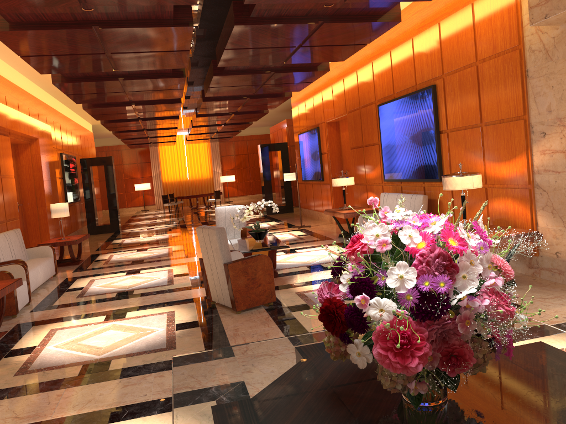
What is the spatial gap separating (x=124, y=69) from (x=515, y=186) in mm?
5775

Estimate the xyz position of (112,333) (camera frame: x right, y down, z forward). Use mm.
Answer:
(-1765, 1458, 5069)

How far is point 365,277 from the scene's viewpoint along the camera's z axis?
1358mm

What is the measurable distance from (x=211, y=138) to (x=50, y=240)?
1362cm

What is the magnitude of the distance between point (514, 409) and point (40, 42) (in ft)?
20.0

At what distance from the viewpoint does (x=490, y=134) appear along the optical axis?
20.4 ft

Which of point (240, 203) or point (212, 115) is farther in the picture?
point (240, 203)

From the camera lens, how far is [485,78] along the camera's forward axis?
6186mm

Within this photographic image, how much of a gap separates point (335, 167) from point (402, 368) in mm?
11448

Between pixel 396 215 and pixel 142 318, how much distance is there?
465cm

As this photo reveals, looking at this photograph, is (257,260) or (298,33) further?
(298,33)

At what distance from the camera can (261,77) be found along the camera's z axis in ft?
29.8

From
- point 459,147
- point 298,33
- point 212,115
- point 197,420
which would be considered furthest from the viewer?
point 212,115

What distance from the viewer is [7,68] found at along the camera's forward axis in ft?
32.5

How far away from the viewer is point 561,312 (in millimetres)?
4430

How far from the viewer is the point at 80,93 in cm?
908

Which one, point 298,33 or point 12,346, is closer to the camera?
point 12,346

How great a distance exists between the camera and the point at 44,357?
4.51m

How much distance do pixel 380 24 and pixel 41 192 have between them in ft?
27.8

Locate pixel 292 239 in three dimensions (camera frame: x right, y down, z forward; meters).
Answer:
(0.21, 1.03, 10.60)

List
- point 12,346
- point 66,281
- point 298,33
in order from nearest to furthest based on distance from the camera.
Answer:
1. point 12,346
2. point 298,33
3. point 66,281

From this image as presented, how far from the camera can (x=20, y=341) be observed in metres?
5.08

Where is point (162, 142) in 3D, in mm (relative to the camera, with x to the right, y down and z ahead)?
(-5536, -2282, 22449)
